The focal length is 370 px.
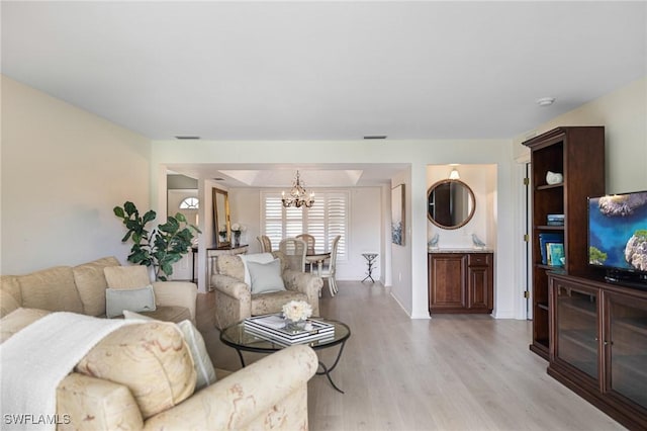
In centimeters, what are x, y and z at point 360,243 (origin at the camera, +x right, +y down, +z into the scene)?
(81, 61, 821)

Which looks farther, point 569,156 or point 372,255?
point 372,255

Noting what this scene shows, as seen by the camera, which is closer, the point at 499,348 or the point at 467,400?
the point at 467,400

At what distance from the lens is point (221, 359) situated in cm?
338

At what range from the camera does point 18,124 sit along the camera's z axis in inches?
111

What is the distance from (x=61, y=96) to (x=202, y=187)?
367 centimetres

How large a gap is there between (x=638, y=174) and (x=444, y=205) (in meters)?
2.88

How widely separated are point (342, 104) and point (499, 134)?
7.82 feet

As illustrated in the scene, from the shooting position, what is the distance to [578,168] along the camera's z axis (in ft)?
9.94

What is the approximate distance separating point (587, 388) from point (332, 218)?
19.5 ft

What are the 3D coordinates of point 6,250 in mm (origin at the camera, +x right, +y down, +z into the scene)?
(-2320, 255, 2729)

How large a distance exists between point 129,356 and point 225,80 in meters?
2.19

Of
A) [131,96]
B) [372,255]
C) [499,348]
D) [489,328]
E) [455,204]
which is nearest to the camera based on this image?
[131,96]

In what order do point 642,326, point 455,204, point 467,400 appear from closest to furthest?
point 642,326
point 467,400
point 455,204

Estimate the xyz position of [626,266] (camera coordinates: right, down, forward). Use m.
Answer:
(2.03, 0.34, 2.49)

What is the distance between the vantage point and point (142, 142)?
183 inches

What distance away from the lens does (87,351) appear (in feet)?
4.10

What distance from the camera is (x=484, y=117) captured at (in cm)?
387

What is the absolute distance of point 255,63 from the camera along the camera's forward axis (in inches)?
98.3

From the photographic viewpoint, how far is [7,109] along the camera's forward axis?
2.72 m

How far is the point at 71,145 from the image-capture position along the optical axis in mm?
3395

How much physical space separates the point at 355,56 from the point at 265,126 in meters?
1.97

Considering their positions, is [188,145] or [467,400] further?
[188,145]
